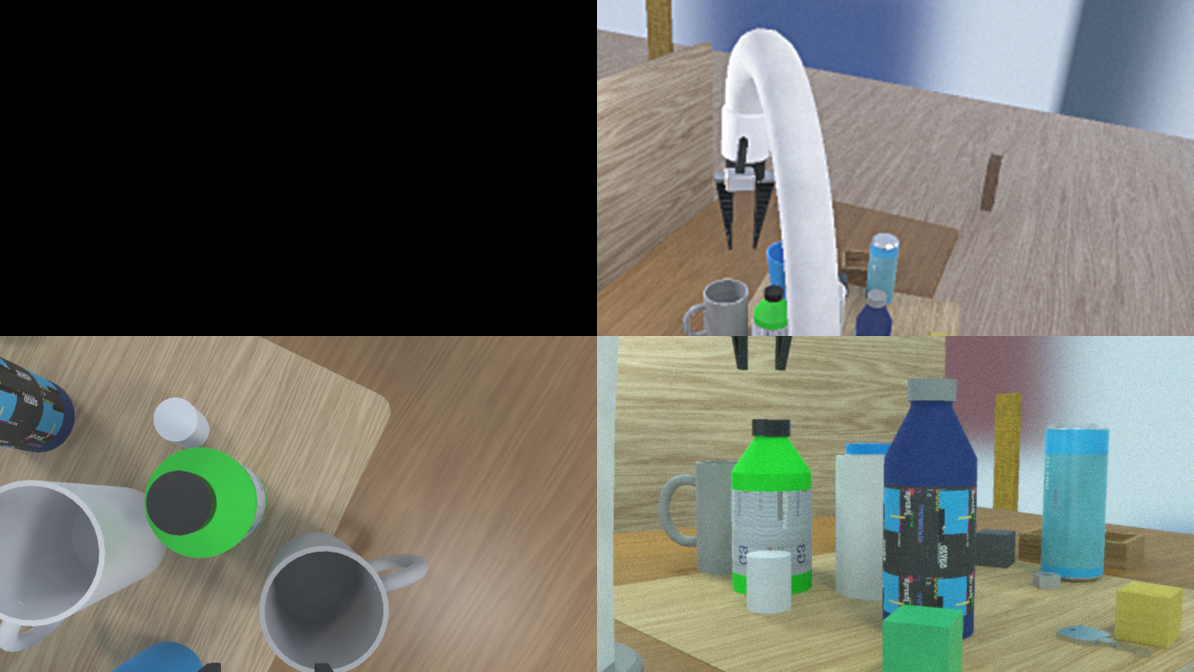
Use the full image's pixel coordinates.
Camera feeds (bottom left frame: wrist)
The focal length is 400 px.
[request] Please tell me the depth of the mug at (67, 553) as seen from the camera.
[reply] It's about 30.3 centimeters away.
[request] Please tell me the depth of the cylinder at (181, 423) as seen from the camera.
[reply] It's about 27.8 centimeters away.
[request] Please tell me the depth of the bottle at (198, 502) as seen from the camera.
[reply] It's about 18.4 centimeters away.
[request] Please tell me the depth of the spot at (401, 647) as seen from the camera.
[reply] It's about 32.0 centimeters away.
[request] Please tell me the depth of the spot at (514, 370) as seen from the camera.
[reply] It's about 31.9 centimeters away.
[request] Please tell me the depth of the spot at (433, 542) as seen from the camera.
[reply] It's about 32.0 centimeters away.
